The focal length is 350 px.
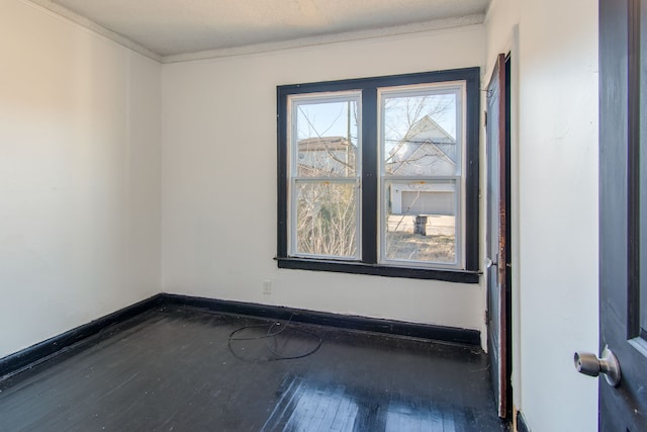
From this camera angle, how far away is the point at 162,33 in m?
3.10

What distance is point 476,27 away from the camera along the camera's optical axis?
2.76 m

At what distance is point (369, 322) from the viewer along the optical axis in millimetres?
3094

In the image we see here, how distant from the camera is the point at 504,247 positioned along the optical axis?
6.08 ft

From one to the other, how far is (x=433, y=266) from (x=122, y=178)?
294cm

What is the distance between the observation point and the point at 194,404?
2.07 m

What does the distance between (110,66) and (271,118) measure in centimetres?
147

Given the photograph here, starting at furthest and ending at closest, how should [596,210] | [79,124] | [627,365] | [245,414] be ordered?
[79,124] > [245,414] > [596,210] > [627,365]

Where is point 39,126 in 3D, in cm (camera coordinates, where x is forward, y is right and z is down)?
(254, -207, -65)

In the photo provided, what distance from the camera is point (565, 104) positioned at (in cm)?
121

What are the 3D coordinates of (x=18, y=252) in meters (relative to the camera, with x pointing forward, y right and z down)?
(2.43, -2.13, 0.25)

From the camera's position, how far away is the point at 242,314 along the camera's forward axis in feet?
11.5

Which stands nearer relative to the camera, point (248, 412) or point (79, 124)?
point (248, 412)

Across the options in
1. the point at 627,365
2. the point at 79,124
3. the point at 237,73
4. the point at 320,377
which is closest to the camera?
the point at 627,365

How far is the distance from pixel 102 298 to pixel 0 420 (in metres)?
1.25

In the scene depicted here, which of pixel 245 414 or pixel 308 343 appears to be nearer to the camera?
pixel 245 414

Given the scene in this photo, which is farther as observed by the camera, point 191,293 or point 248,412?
point 191,293

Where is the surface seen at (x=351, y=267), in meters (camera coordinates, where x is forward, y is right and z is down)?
(3.15, 0.25, 0.47)

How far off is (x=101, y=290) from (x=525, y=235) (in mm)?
3292

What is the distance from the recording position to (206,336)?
3023mm

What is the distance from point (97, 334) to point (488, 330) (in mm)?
3163

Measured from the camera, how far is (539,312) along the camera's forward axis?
1485 mm

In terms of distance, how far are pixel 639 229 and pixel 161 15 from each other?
128 inches
